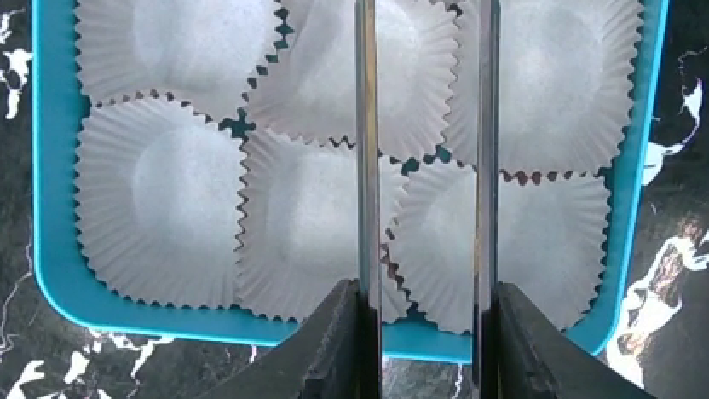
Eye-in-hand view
If the image is split into two equal columns numbered 0 and 1 from the left, which holds the paper cup seen at (178, 7), column 1 or column 0?

Column 0

Would pushing the paper cup seen at (178, 7) toward the gripper mean moving it leftward in the camera's view?

No

